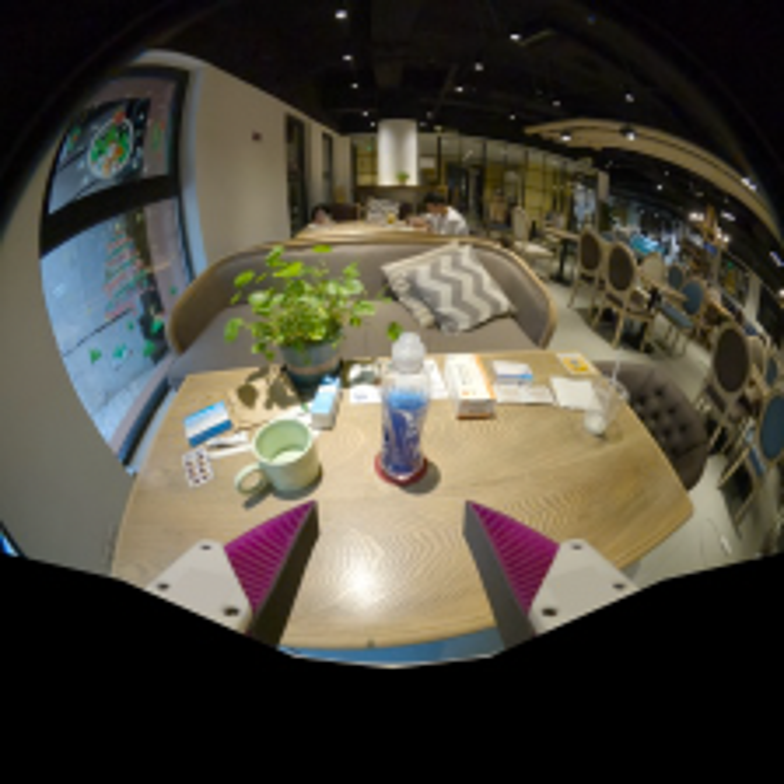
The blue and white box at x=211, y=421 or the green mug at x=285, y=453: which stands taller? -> The green mug
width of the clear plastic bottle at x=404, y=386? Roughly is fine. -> 5cm
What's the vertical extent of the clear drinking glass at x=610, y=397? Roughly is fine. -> 11cm
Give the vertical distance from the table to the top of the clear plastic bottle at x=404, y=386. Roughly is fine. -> 24cm
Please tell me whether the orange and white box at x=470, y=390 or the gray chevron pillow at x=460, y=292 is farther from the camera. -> The gray chevron pillow
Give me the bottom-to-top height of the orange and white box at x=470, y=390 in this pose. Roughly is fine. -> 5cm
